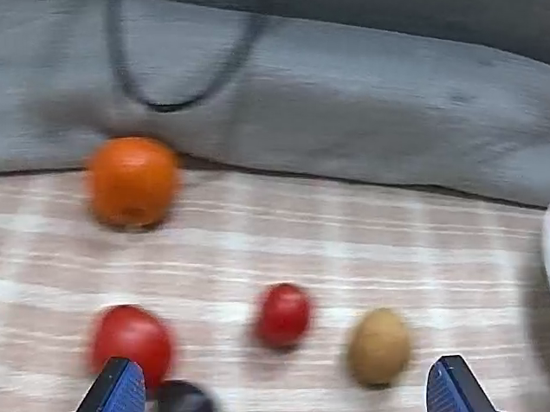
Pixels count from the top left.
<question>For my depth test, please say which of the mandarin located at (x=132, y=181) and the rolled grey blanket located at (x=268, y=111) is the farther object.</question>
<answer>The rolled grey blanket</answer>
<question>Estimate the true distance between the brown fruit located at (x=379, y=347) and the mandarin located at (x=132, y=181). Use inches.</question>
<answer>Approx. 4.7 inches</answer>
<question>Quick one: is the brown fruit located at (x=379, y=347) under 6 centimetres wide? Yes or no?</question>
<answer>Yes</answer>
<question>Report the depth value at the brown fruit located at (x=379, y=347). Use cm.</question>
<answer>Approx. 19.9 centimetres</answer>
